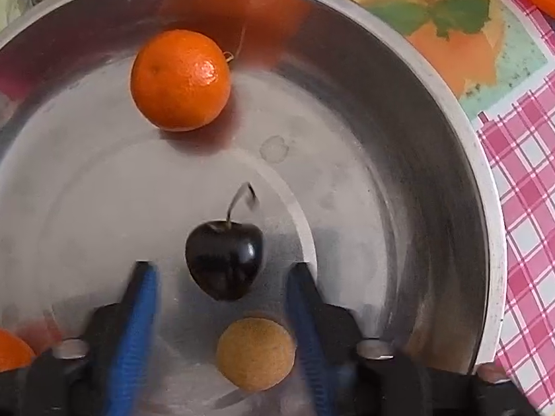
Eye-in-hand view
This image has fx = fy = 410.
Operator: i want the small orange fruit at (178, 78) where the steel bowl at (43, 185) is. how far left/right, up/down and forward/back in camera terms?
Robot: Left by 6.3 cm, down by 3.8 cm, forward by 3.3 cm
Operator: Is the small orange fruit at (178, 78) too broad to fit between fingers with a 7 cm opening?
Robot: Nope
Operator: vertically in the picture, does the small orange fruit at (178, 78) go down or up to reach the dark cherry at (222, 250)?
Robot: Down
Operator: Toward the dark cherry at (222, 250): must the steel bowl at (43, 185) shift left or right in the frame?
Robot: Right
